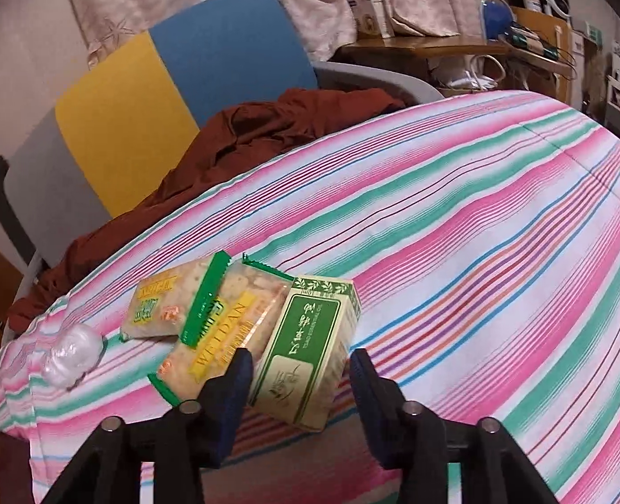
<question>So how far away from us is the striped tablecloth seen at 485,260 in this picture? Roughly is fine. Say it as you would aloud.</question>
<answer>One hundred forty-five millimetres.</answer>
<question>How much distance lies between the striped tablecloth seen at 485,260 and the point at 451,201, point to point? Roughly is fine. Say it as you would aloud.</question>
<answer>Fifty-eight millimetres.</answer>
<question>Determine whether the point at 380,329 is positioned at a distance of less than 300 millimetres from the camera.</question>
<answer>Yes.</answer>
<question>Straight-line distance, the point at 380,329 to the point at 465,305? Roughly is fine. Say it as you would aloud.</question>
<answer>Fifty millimetres.</answer>
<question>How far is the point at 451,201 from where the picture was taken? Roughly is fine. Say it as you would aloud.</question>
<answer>One hundred eighty-three millimetres.</answer>
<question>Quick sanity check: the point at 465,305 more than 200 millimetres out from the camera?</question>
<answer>No.</answer>
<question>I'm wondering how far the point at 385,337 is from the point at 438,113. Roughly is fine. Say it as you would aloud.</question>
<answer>Two hundred eighty-eight millimetres.</answer>
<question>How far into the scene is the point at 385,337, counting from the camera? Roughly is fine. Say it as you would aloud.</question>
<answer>One hundred thirty-five millimetres.</answer>
